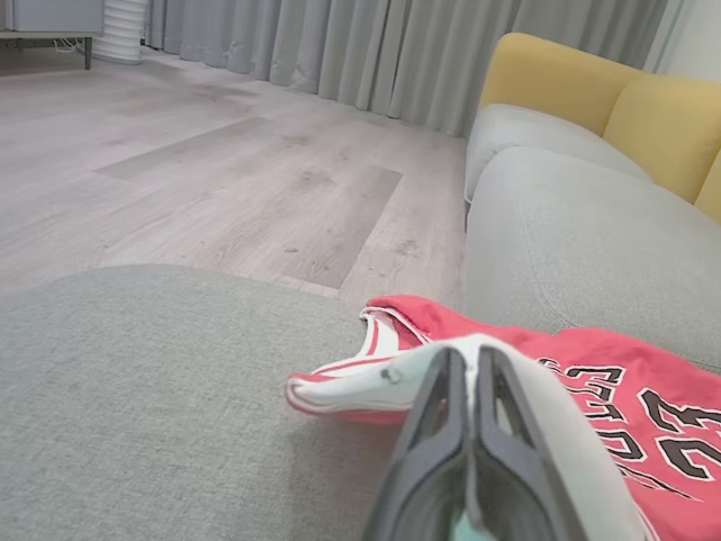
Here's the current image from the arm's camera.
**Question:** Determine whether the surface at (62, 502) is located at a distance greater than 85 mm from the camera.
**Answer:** yes

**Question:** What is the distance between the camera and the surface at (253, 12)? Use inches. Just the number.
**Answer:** 139.9

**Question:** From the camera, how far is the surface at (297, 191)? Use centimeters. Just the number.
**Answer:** 182.0

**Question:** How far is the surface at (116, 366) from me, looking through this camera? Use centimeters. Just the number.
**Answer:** 29.3

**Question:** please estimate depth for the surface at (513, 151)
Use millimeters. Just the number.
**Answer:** 1430

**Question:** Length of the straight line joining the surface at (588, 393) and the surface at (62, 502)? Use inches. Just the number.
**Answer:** 10.9

